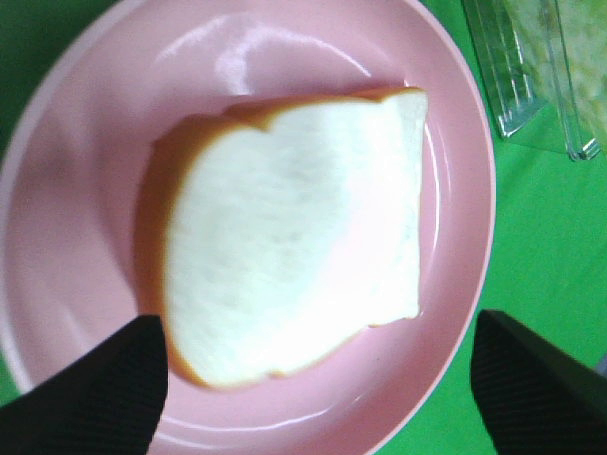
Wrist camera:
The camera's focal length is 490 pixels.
**Looking across the image horizontally, which side of the gripper fingers is the orange crust at (x=176, y=150) on?**
Left.

**Name the horizontal direction in the image that the plate at (x=156, y=62) should be moved to align with the gripper.**
Right.

**In this photo, which way must the plate at (x=156, y=62) travel vertically to reach the orange crust at (x=176, y=150): up or down?**
Down.

**Hey, if I nudge the gripper 3 cm forward, are the fingertips going to end up past the plate at (x=156, y=62)?**
No.

**Will moving the gripper forward by 3 cm overshoot the orange crust at (x=176, y=150) at the fingertips?**
No.

